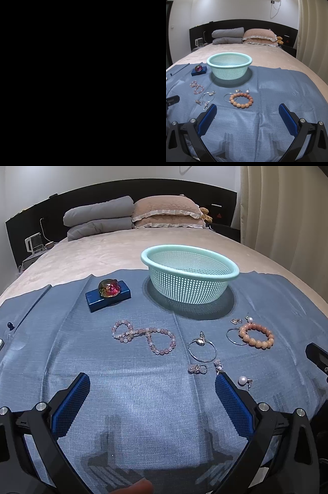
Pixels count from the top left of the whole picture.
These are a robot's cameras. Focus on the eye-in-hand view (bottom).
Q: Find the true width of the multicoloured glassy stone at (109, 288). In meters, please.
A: 0.044 meters
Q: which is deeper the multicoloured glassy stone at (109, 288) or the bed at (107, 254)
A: The bed
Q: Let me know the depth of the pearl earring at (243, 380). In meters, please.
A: 0.171 meters
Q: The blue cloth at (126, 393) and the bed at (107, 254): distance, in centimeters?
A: 56.3 centimeters
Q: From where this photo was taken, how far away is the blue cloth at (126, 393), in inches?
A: 7.0 inches
